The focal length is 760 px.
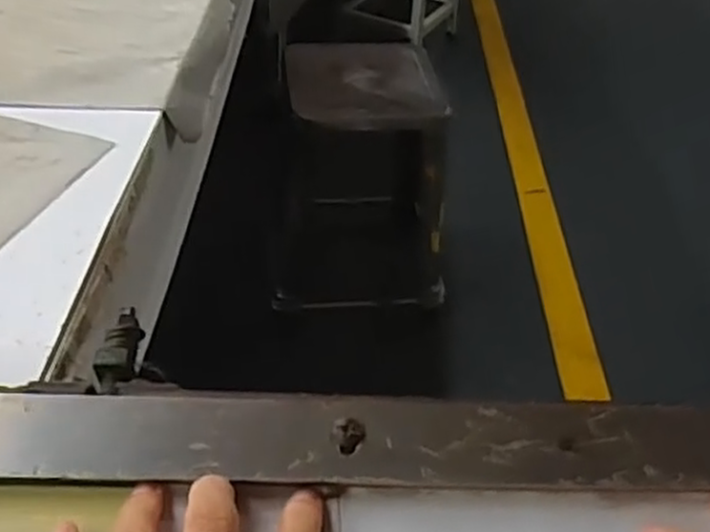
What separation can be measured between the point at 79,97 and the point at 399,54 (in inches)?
37.07

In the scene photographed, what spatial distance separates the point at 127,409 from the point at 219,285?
137.3cm

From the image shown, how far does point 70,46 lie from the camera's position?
86.1cm

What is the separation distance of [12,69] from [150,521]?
2.276 ft

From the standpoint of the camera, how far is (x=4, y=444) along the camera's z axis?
304mm

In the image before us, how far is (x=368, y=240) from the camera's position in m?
1.640

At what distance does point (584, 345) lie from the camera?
5.430ft

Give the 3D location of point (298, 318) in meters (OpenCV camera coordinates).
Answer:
(-0.120, 0.112, 1.610)

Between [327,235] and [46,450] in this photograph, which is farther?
[327,235]

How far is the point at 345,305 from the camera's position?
1598mm

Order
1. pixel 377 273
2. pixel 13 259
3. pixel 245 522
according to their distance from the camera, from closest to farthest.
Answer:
pixel 245 522 < pixel 13 259 < pixel 377 273

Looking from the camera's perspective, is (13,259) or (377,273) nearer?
(13,259)

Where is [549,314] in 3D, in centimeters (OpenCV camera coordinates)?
(44.5, 11.0, 174.1)

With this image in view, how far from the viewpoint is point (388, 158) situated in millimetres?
1661

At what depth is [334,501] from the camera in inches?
12.21

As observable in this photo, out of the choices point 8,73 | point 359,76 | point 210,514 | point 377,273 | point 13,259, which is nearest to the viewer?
point 210,514

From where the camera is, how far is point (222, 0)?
1.021 metres

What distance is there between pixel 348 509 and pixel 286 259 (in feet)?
4.346

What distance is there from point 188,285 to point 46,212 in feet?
3.435

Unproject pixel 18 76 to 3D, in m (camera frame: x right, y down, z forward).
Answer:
(-0.359, -0.202, 0.810)

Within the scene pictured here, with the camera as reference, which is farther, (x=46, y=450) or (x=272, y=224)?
(x=272, y=224)

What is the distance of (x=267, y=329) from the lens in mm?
1625

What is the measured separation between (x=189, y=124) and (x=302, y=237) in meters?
0.822
